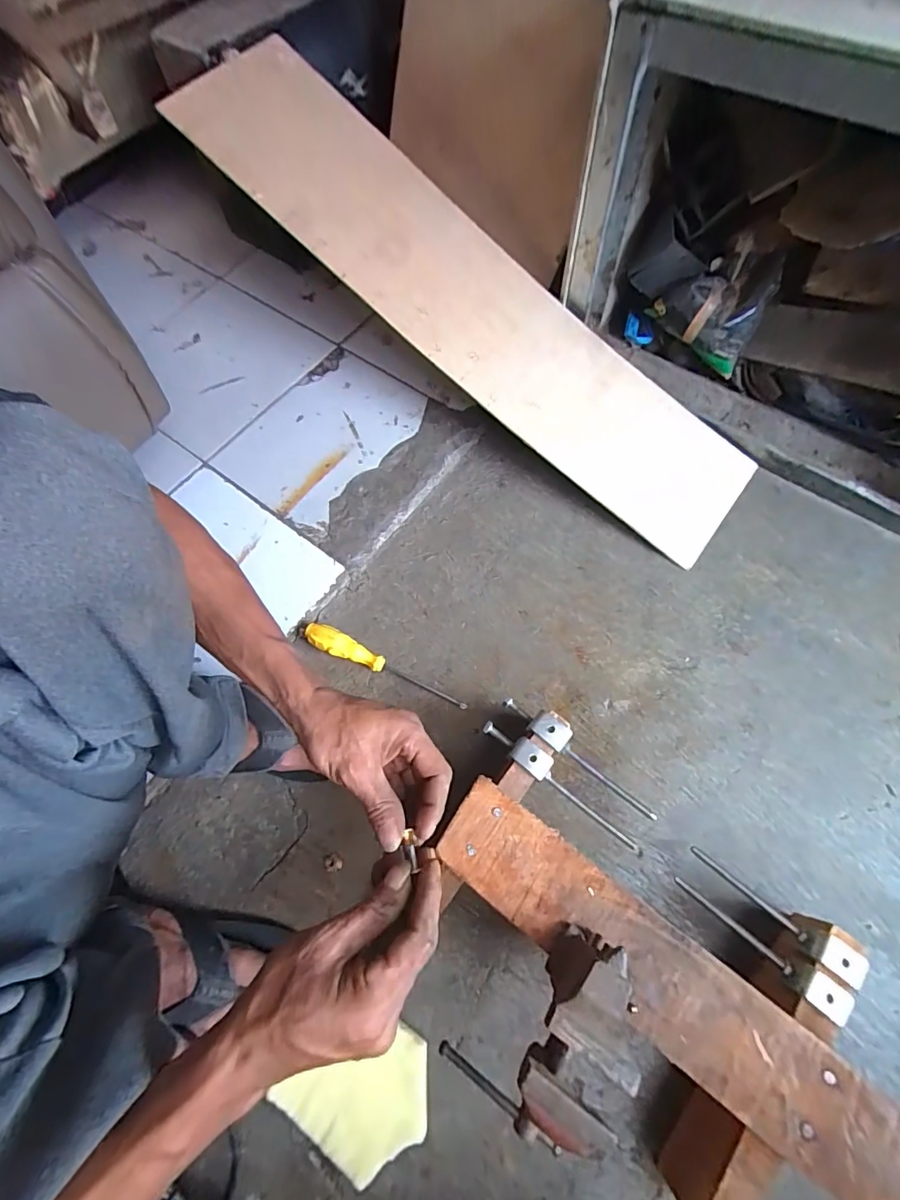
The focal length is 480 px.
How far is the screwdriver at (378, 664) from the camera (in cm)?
60.2
